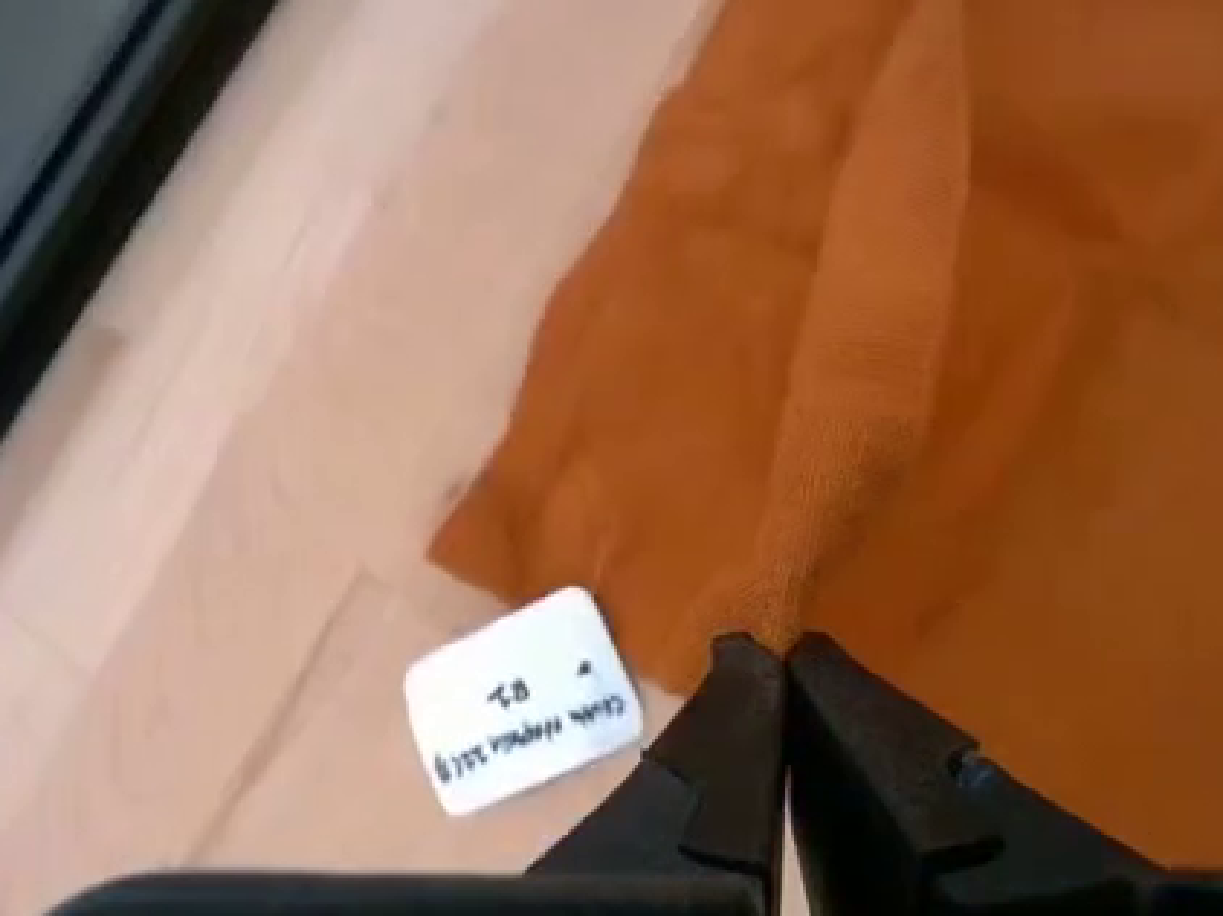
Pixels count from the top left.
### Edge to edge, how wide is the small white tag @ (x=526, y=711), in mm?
35

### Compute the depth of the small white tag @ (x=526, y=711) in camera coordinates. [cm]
20.0

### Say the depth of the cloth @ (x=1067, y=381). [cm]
18.5

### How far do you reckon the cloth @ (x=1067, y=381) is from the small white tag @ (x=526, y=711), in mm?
130

